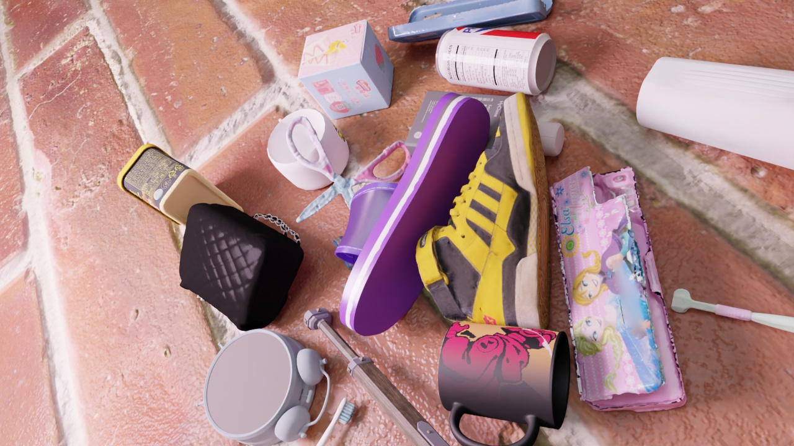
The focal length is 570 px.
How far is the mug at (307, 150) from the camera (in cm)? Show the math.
Edges: (276, 125), (331, 182)
True span across the line of sight ≈ 10.6 cm
Span in the image = √((331 − 276)² + (182 − 125)²) = 79 px
Distance = focal length × true span / span in the image = 570 × 10.6 / 79 = 76.5 cm
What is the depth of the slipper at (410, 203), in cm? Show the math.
Edges: (479, 101), (360, 335)
True span across the line of sight ≈ 28.2 cm
Span in the image = √((479 − 360)² + (335 − 101)²) = 263 px
Distance = focal length × true span / span in the image = 570 × 28.2 / 263 = 61.1 cm
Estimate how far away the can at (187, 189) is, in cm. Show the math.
Edges: (141, 146), (242, 210)
True span across the line of sight ≈ 16.0 cm
Span in the image = √((242 − 141)² + (210 − 146)²) = 120 px
Distance = focal length × true span / span in the image = 570 × 16.0 / 120 = 76.0 cm
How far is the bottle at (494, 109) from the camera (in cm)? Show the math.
Edges: (408, 132), (564, 135)
True span across the line of sight ≈ 18.2 cm
Span in the image = √((564 − 408)² + (135 − 132)²) = 156 px
Distance = focal length × true span / span in the image = 570 × 18.2 / 156 = 66.5 cm
